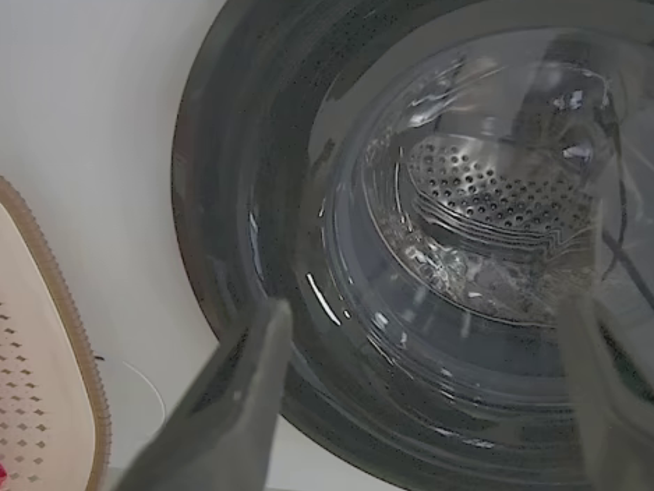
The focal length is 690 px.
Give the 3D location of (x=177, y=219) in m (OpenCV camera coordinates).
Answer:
(-0.104, -0.019, 0.500)

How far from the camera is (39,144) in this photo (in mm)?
525

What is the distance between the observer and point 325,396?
1.790ft

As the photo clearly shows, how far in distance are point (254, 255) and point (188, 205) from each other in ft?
0.189

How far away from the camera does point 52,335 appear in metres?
0.546

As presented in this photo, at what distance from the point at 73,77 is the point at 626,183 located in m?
0.394

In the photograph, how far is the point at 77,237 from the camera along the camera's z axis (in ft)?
1.857

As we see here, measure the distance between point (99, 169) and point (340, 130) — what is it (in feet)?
0.607

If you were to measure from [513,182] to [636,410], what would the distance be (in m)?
0.435

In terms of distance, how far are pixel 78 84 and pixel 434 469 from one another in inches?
15.63

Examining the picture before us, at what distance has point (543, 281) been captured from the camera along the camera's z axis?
1.730 ft

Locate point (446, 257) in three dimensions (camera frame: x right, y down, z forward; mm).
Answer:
(95, 9, 537)

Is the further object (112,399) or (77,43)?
(112,399)

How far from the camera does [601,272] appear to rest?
1.659 ft

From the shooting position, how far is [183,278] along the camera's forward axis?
1.841 ft

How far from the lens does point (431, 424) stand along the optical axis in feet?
1.789

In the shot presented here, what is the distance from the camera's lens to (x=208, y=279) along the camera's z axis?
516mm

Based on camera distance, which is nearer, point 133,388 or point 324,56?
point 324,56

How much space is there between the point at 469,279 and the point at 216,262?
0.646ft

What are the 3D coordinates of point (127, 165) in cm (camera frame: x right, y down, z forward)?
(-14.2, -5.9, 51.4)

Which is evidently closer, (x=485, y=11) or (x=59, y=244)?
(x=485, y=11)
